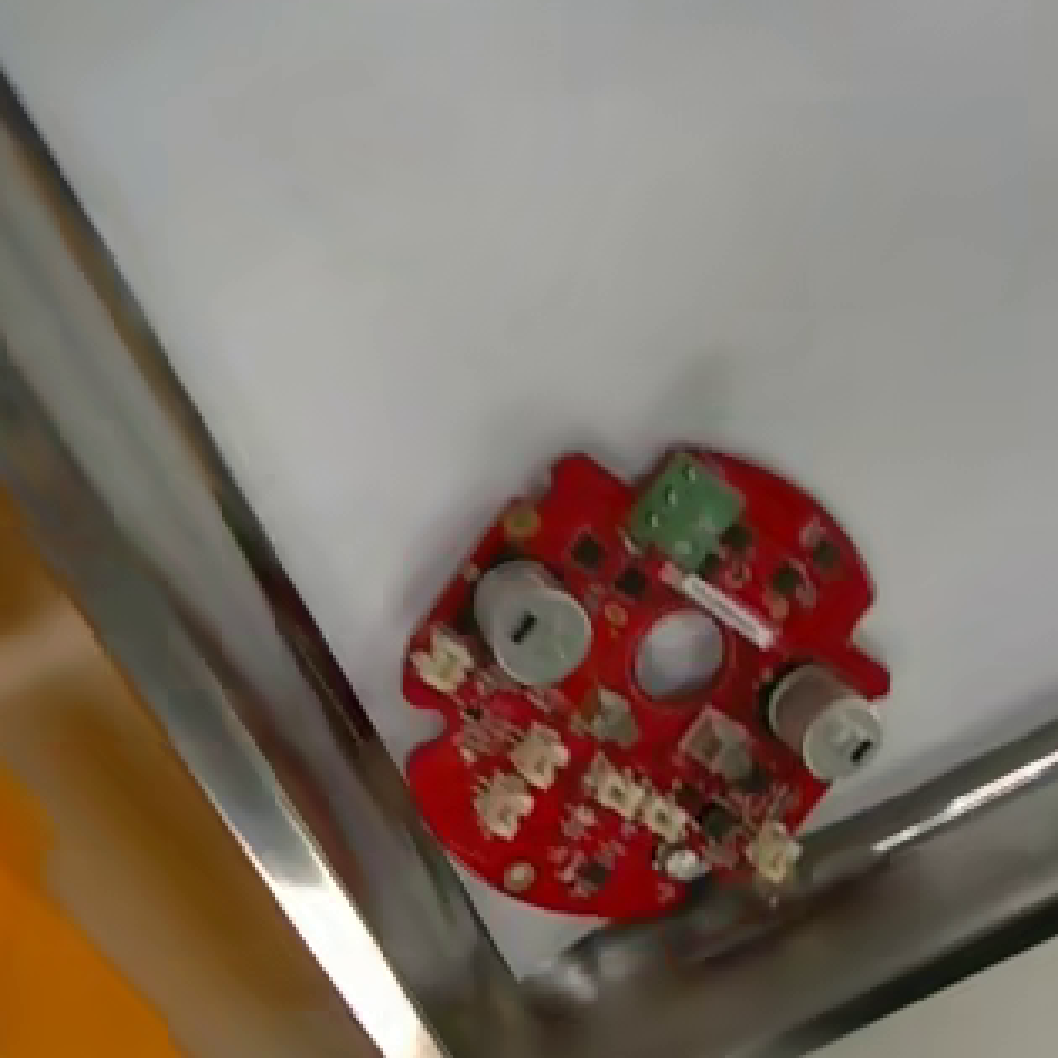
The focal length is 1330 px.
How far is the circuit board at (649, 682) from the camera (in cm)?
24.6
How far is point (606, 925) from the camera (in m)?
0.265
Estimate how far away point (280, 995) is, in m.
0.266
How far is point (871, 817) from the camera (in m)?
0.273
